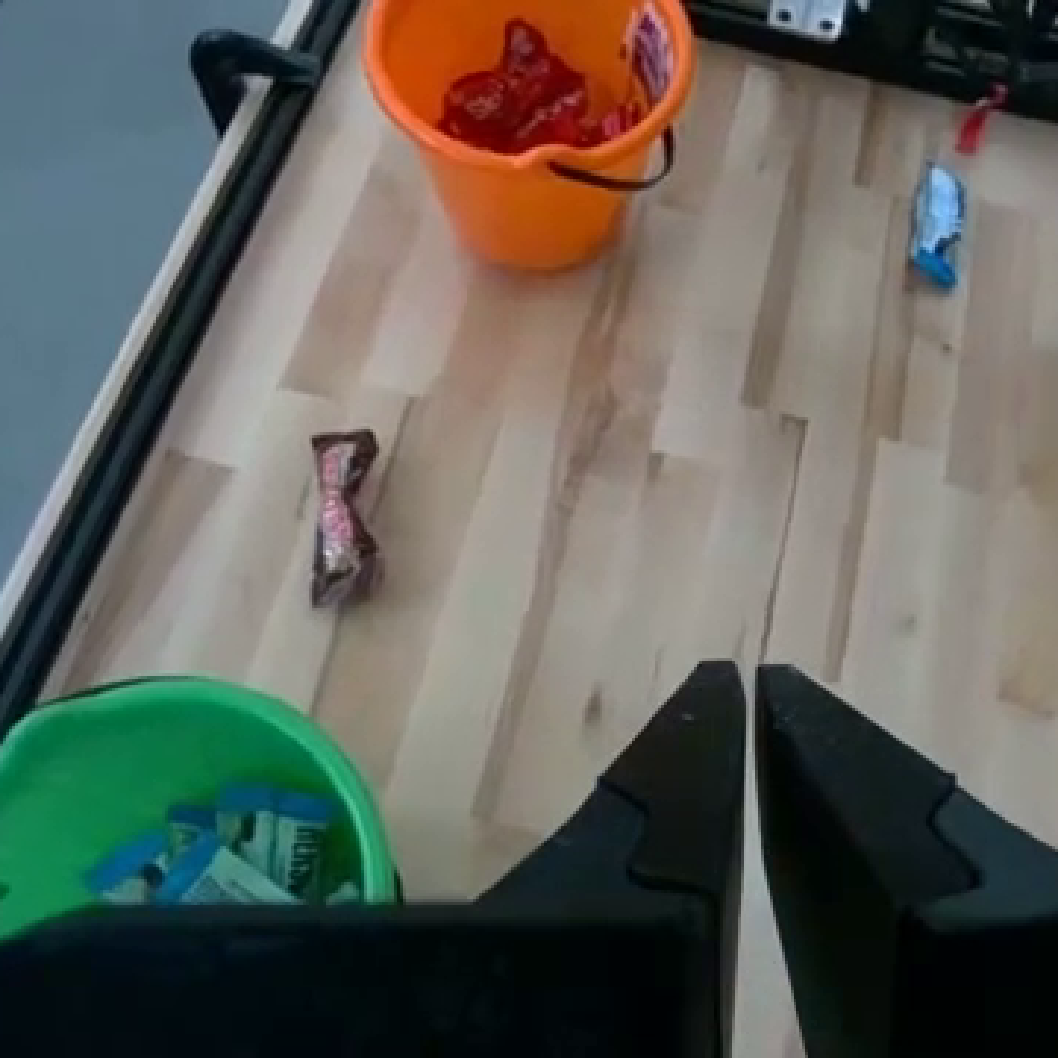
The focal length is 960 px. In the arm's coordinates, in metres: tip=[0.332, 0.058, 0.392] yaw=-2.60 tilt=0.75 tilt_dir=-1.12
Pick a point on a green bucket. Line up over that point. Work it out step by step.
Green bucket: at (130, 750)
Going straight down, the gripper lands at: (621, 886)
Offset right in the image ≈ -0.203 m
Offset up in the image ≈ 0.045 m
Image right, in the arm's axes = (cos(yaw), sin(yaw)) = (cos(-2.60), sin(-2.60)) = (-0.857, -0.516)
Image up, in the arm's axes = (-sin(yaw), cos(yaw)) = (0.516, -0.857)
Move = offset right × image right + offset up × image up = -0.203 × (-0.857, -0.516) + 0.045 × (0.516, -0.857) = (0.197, 0.066) m
Target = tip + move = (0.332, 0.058) + (0.197, 0.066) = (0.529, 0.124) m
Length of the move = √(0.197² + 0.066²) = 0.208 m
Lined up to begin with (within 0.02 m)? 0.208 ≥ 0.02, so no
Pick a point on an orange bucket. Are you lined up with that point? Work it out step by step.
Orange bucket: at (533, 204)
Going straight down, the gripper lands at: (621, 886)
Offset right in the image ≈ -0.055 m
Offset up in the image ≈ 0.332 m
Image right, in the arm's axes = (cos(yaw), sin(yaw)) = (cos(-2.60), sin(-2.60)) = (-0.857, -0.516)
Image up, in the arm's axes = (-sin(yaw), cos(yaw)) = (0.516, -0.857)
Move = offset right × image right + offset up × image up = -0.055 × (-0.857, -0.516) + 0.332 × (0.516, -0.857) = (0.218, -0.256) m
Target = tip + move = (0.332, 0.058) + (0.218, -0.256) = (0.550, -0.198) m
Length of the move = √(0.218² + (-0.256)²) = 0.336 m
Lined up (within 0.02 m)? 0.336 ≥ 0.02, so no
